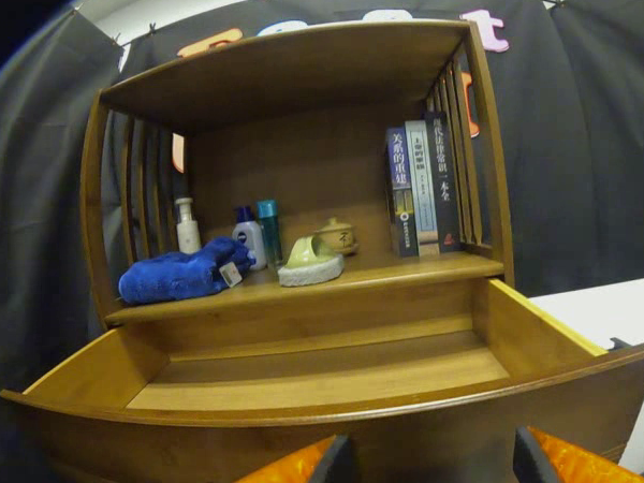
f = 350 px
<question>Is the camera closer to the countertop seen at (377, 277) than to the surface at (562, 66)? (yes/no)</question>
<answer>yes</answer>
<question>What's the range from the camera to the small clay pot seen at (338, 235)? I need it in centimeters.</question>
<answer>It's 70 centimeters away.</answer>
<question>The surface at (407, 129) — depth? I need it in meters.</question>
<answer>About 0.57 meters.</answer>
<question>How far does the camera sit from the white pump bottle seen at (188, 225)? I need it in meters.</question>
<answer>Close to 0.71 meters.</answer>
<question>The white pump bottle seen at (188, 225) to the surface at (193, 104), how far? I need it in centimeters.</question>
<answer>I get 28 centimeters.</answer>
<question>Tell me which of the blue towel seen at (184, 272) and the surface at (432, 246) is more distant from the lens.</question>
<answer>The surface at (432, 246), I'd say.</answer>
